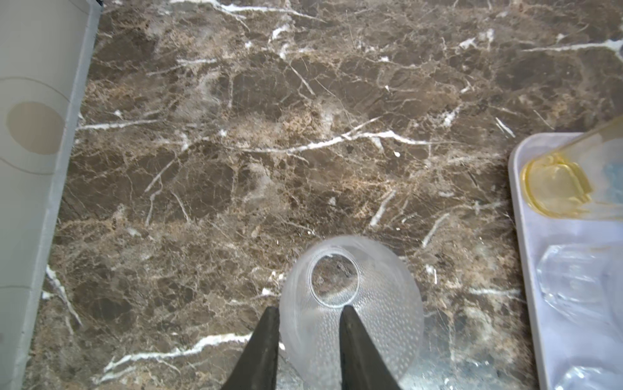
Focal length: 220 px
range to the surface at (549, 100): 235 mm
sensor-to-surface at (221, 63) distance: 255 mm
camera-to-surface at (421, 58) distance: 248 mm
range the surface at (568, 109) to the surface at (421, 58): 161 mm
